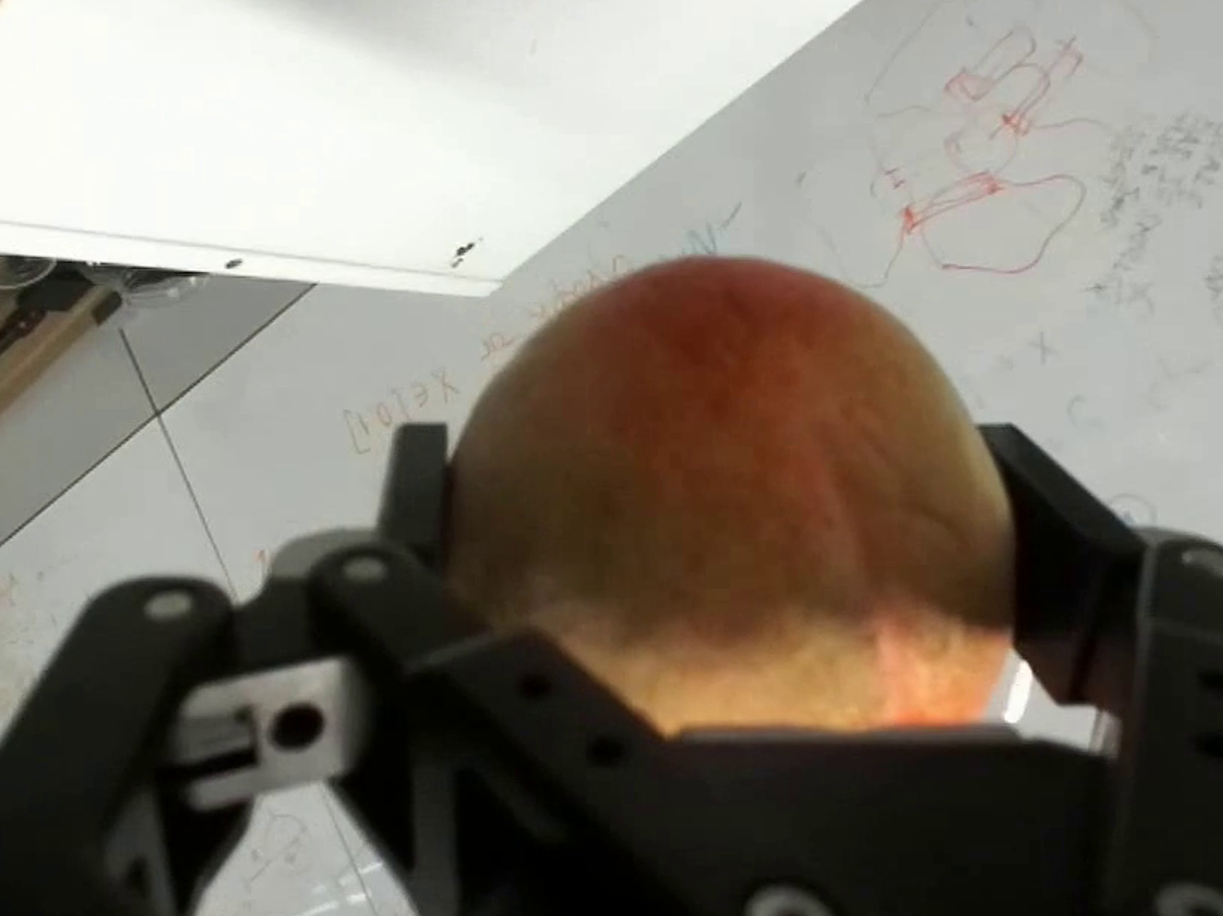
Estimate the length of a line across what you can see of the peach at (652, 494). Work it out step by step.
Actual size ~ 7.2 cm
Endpoints: (452, 498), (1005, 489)
Apparent size = sqrt((1005 - 452)**2 + (498 - 489)**2) = 553 px
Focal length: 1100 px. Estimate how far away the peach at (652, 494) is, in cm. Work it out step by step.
Distance = focal length * actual size / apparent size = 1100 * 7.2 / 553 = 14.3 cm
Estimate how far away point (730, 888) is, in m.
0.068
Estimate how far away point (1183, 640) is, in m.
0.099
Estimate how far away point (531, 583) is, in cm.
13.4
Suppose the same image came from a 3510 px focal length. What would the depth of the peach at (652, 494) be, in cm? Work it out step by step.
Distance = focal length * actual size / apparent size = 3510 * 7.2 / 553 = 45.7 cm
